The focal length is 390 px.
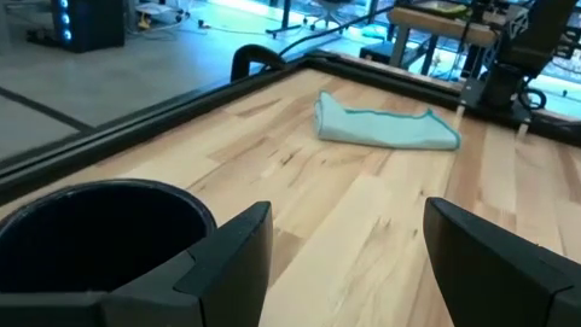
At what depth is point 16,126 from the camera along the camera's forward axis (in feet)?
6.42

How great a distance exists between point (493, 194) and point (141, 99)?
7.622 feet

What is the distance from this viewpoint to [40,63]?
268.0 centimetres

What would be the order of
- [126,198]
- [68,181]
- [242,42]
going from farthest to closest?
1. [242,42]
2. [68,181]
3. [126,198]

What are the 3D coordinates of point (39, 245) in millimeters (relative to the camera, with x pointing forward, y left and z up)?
(209, 129, -42)

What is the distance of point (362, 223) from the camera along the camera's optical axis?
376 mm

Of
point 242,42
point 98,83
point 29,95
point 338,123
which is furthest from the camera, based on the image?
point 242,42

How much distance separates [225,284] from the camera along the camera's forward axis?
0.07 metres

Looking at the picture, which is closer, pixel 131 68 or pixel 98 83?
pixel 98 83

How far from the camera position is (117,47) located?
3.18 metres

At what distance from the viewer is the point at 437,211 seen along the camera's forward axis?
9.6 cm

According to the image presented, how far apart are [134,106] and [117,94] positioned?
0.19 m

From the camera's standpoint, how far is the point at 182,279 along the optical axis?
0.06 m

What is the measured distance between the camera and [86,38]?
9.639 ft

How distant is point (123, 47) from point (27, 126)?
56.66 inches

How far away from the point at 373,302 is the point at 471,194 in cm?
22.8

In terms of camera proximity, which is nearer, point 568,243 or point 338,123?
point 568,243

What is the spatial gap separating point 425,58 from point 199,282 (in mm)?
2880

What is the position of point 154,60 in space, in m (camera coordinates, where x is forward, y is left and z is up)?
(3.019, 1.041, 0.788)

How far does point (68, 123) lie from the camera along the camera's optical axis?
2053 mm

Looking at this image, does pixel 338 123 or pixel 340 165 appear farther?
pixel 338 123

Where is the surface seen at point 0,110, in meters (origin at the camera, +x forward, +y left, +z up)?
(2.063, 1.487, 0.275)

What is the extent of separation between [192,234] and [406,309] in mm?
172
